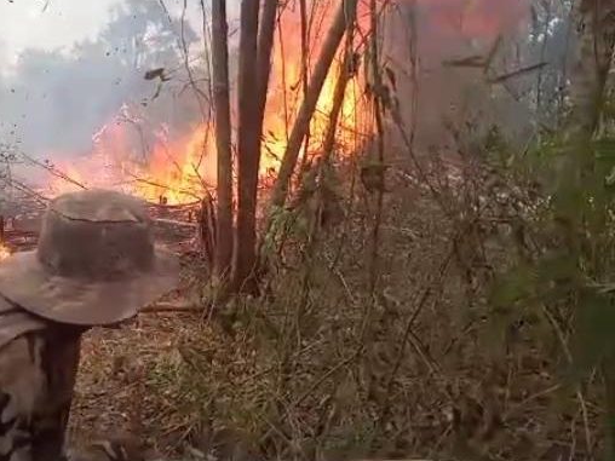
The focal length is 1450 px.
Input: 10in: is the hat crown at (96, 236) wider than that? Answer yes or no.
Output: No
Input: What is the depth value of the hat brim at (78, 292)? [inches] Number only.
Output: 98.2
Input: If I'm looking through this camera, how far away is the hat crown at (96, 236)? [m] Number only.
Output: 2.483
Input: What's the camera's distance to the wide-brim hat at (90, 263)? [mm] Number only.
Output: 2495
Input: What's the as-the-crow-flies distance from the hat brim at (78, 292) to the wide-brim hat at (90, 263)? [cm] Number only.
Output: 5.4
